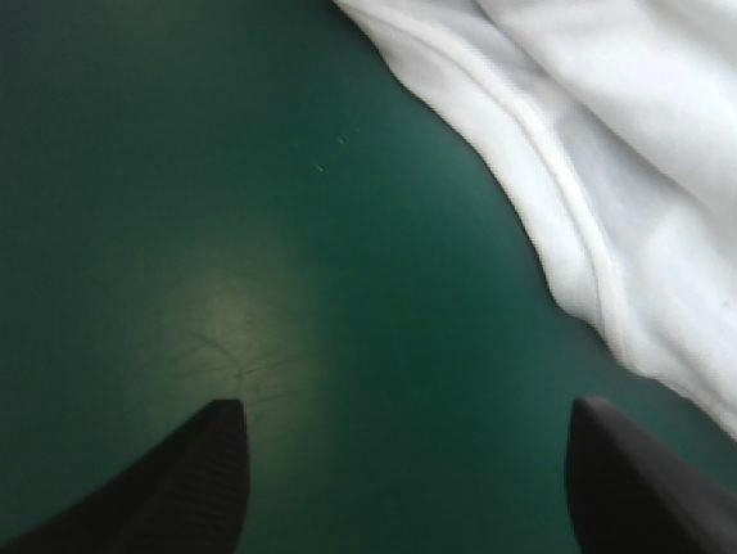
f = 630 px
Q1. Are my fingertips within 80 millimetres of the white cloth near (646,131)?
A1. no

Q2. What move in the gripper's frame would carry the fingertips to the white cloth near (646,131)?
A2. 78 millimetres right, 42 millimetres up, 112 millimetres forward

